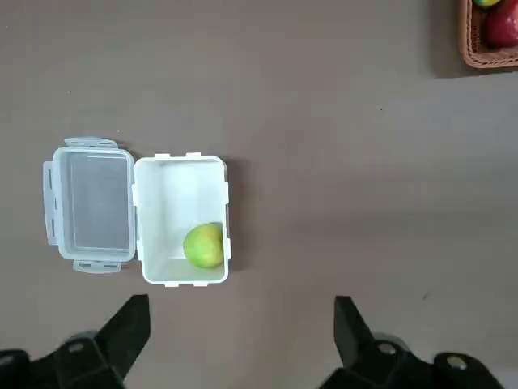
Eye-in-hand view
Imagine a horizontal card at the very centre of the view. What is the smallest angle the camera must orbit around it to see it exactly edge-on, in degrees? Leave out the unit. 83
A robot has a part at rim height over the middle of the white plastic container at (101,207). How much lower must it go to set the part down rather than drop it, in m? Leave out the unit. 0.098
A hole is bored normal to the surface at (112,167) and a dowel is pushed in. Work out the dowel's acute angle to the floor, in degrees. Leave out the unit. 90
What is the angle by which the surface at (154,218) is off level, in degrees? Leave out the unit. 83
